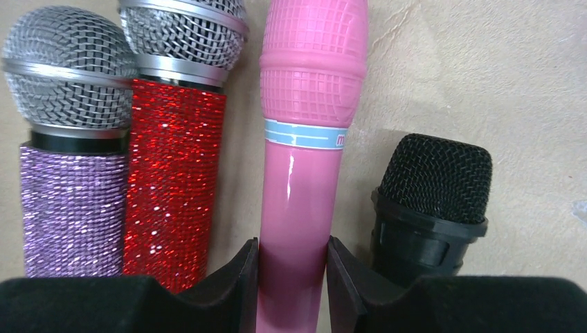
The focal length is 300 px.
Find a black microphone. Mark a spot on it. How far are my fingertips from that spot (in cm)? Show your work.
Where the fingertips would meet: pixel (294, 244), depth ≈ 14.6 cm
Black microphone: pixel (430, 197), depth ≈ 11.9 cm
Ahead = object depth - fingertip depth = 11.9 - 14.6 = -2.7 cm
Right of the fingertips ≈ 5.5 cm
Down from the fingertips ≈ -2.5 cm
Straight-line distance = sqrt(ahead^2 + right^2 + down^2) = sqrt((-2.7)^2 + 5.5^2 + (-2.5)^2) = 6.6 cm
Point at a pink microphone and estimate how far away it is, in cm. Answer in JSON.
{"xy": [314, 43], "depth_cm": 10.1}
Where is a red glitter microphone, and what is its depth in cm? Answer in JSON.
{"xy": [188, 48], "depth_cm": 11.3}
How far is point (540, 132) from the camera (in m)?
0.16
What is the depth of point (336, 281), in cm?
10.9
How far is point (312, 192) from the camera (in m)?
0.12
